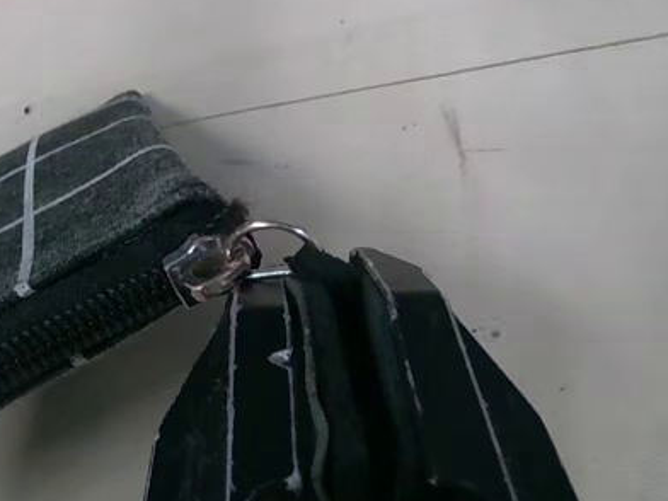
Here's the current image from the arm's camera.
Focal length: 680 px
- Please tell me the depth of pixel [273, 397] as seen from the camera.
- 6.4 centimeters.
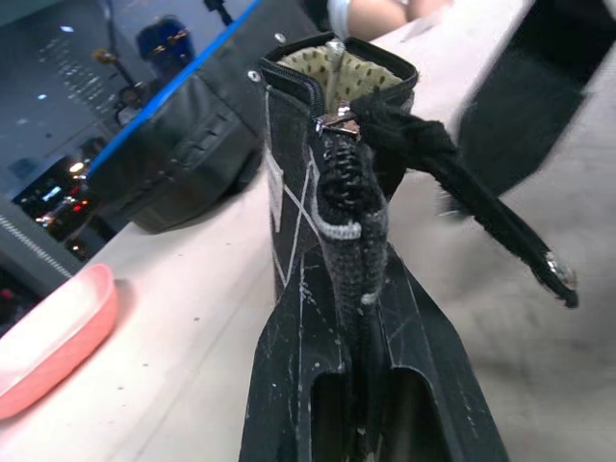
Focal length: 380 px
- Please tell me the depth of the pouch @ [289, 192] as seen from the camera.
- 12.9 centimeters.
